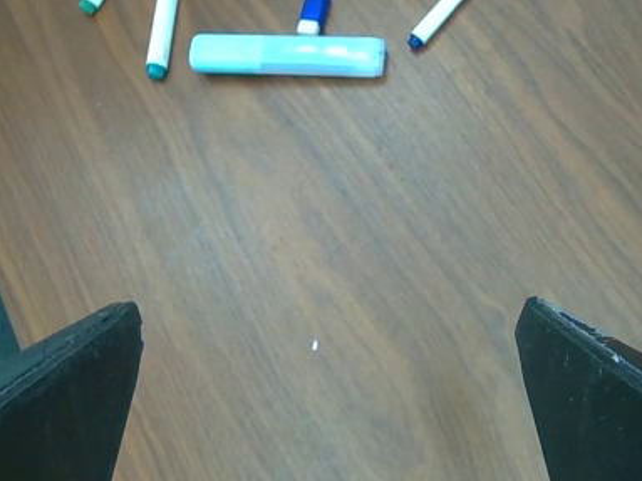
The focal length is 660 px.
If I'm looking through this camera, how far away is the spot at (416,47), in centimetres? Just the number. 38.3
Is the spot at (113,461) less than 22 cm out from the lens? yes
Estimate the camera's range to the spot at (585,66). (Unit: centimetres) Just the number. 36.2
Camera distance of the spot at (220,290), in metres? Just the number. 0.381
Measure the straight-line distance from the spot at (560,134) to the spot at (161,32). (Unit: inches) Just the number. 9.9
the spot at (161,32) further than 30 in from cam no
